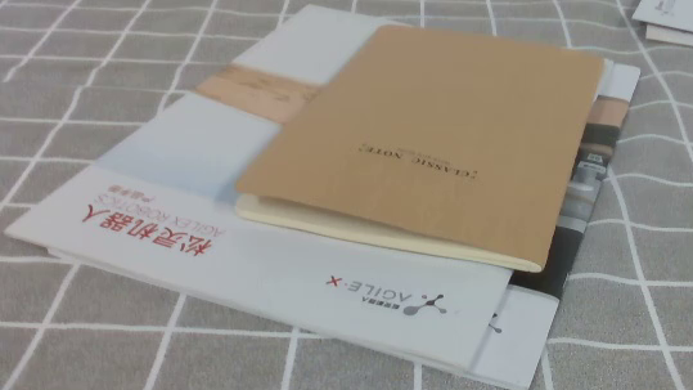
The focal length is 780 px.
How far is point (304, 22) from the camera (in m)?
0.52
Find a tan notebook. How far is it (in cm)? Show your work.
Location: (435, 148)
Edges: (294, 116), (573, 164)
Apparent size = √((573 − 294)² + (164 − 116)²) = 283 px
Real size ≈ 14.3 cm
Distance from the camera = focal length × real size / apparent size = 780 × 14.3 / 283 = 39.4 cm
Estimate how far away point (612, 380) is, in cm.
28.8
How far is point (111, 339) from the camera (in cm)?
29.8
